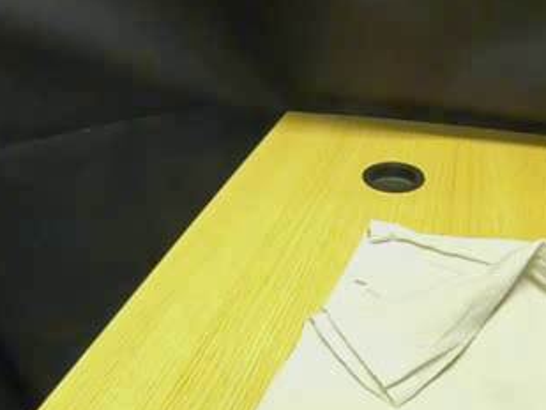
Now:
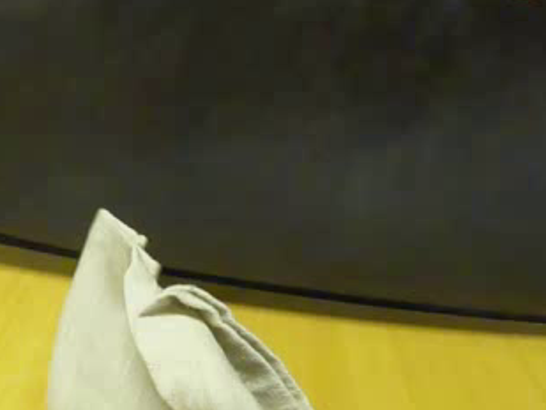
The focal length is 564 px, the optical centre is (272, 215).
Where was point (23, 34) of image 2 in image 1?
out of view
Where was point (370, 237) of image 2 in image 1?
out of view
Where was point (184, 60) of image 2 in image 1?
out of view
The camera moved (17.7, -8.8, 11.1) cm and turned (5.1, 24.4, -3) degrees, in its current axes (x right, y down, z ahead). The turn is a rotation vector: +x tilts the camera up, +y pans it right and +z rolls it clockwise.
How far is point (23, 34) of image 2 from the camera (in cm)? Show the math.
In image 1: out of view, so can't triangulate
Estimated depth ≈ 33.2 cm
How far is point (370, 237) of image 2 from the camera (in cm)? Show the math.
In image 1: out of view, so can't triangulate
Estimated depth ≈ 46.1 cm
